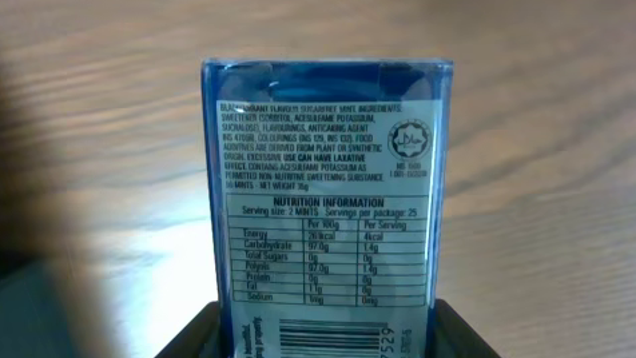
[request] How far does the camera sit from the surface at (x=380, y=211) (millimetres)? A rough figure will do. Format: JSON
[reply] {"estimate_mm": 71}
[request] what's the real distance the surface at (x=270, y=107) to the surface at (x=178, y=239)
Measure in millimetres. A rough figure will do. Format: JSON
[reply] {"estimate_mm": 193}
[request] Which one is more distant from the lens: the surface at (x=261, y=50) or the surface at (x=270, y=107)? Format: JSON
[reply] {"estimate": "surface at (x=261, y=50)"}
